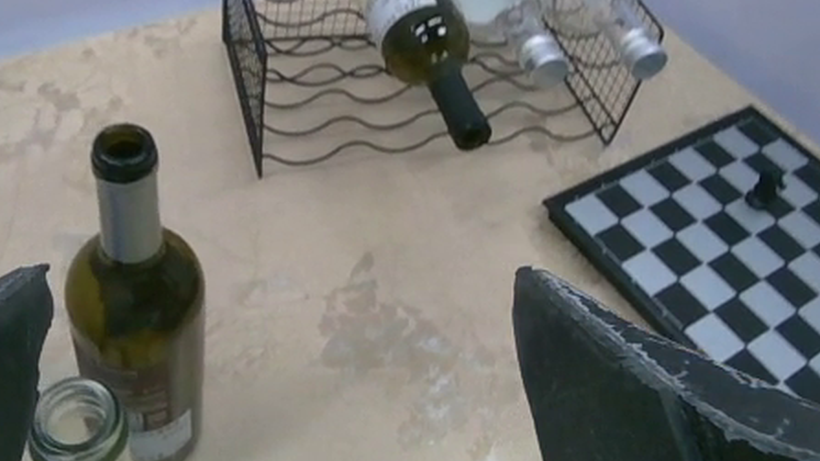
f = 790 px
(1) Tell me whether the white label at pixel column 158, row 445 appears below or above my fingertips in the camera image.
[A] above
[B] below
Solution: B
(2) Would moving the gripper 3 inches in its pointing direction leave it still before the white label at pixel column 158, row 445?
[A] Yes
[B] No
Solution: A
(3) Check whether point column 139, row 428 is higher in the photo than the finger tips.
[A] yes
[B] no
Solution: B
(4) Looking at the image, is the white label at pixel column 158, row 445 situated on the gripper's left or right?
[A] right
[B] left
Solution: B
